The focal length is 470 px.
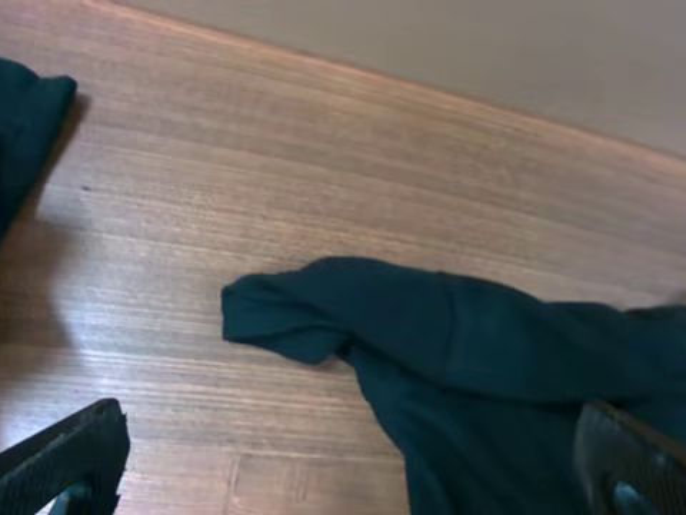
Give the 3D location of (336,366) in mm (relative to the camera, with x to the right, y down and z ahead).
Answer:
(-4, 64, 273)

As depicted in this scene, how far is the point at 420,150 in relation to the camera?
344 millimetres

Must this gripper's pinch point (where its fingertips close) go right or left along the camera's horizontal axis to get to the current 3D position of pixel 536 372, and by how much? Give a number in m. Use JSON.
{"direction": "right", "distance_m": 0.116}

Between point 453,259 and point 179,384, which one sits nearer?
point 179,384

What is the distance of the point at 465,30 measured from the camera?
0.317m

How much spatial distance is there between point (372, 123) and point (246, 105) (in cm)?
9.1

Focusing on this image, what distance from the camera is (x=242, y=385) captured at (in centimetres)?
25.9

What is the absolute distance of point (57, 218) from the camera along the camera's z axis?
27.3cm

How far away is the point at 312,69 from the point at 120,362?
0.243 m

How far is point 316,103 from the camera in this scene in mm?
341

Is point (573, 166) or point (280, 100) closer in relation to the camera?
point (280, 100)

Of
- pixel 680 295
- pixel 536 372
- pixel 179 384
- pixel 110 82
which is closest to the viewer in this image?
pixel 179 384

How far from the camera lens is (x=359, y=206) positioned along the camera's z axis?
1.037 ft

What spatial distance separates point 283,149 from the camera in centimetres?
32.1

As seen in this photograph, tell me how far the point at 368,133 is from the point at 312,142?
0.141 ft

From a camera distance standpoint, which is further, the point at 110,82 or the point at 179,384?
the point at 110,82

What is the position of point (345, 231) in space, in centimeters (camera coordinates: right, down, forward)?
(0.2, -1.7, 30.7)

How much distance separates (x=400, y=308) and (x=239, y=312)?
0.094 metres

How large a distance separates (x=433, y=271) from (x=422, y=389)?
0.263 feet

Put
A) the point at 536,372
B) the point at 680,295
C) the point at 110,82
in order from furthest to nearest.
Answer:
the point at 680,295 > the point at 110,82 > the point at 536,372

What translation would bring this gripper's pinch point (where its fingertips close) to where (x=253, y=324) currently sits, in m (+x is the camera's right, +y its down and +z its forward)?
(-0.052, 0.004, 0.171)

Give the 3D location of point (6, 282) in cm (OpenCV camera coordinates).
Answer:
(-18.3, 1.4, 25.5)

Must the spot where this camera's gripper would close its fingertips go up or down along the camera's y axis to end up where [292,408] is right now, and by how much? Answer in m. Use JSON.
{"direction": "down", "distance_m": 0.050}

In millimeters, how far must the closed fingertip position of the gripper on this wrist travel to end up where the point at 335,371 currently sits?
180

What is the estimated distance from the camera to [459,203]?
0.334m

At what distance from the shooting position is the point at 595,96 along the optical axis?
1.161 feet

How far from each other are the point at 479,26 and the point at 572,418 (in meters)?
0.263
